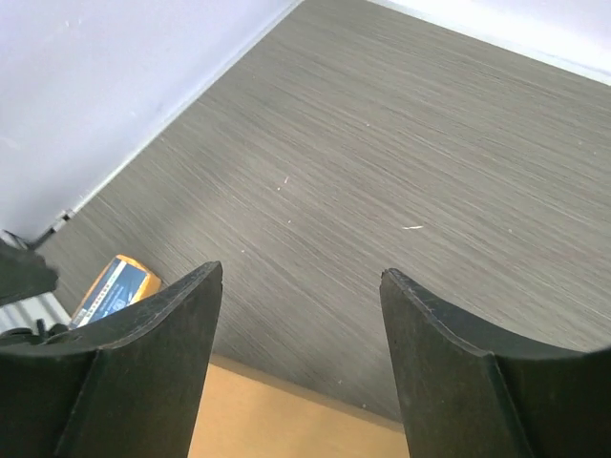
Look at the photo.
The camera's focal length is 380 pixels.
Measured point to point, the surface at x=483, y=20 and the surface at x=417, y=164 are 10.9 inches apart.
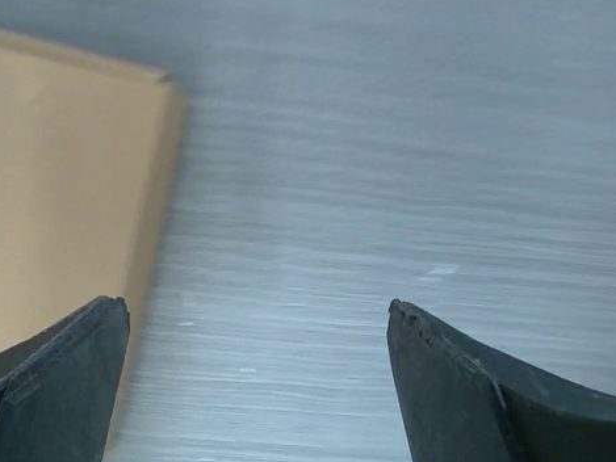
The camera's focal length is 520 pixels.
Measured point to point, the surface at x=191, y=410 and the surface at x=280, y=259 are 5.1 inches apart.
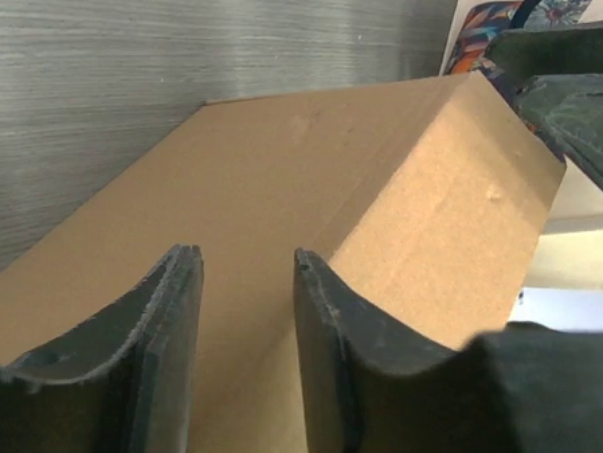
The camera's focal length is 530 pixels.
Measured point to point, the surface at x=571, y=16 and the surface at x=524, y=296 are 19.3 inches apart.
